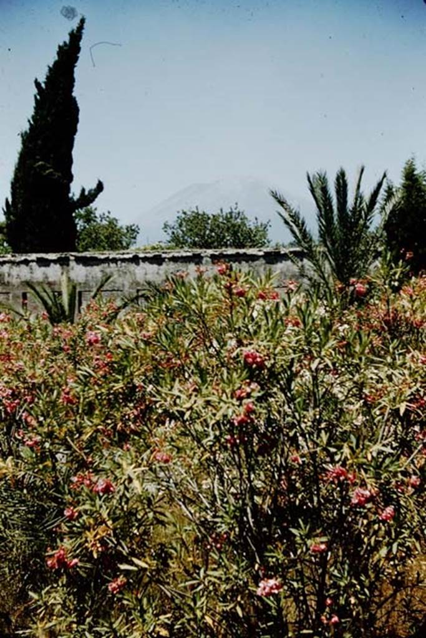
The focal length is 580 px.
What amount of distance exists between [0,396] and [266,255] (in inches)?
389

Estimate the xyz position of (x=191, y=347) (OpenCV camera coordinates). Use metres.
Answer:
(-0.12, 0.16, 3.24)

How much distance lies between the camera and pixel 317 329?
293cm

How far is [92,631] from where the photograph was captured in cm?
332

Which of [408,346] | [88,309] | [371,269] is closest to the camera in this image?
[408,346]

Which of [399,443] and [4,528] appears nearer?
[399,443]

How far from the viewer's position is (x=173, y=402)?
3.00m

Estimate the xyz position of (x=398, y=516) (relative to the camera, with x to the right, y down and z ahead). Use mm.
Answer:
(919, 979, 2879)

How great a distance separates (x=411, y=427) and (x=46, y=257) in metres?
11.9

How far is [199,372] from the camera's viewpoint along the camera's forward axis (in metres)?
2.80

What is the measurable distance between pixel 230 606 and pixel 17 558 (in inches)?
80.9

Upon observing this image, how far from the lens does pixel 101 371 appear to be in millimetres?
3336

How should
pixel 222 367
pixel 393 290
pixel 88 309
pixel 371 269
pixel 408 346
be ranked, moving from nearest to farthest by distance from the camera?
pixel 222 367
pixel 408 346
pixel 393 290
pixel 88 309
pixel 371 269

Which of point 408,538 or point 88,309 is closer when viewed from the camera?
point 408,538

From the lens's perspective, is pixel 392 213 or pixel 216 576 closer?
pixel 216 576

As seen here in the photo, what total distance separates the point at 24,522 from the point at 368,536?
238 cm

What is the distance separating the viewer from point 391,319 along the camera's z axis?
12.5ft

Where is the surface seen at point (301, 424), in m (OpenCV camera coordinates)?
(0.47, 0.56, 3.10)

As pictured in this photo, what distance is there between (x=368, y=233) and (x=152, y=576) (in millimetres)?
10453

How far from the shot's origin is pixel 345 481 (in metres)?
2.87

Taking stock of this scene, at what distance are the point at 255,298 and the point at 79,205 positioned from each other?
841 inches

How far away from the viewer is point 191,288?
3.25m

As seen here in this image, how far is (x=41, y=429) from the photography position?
10.8 ft
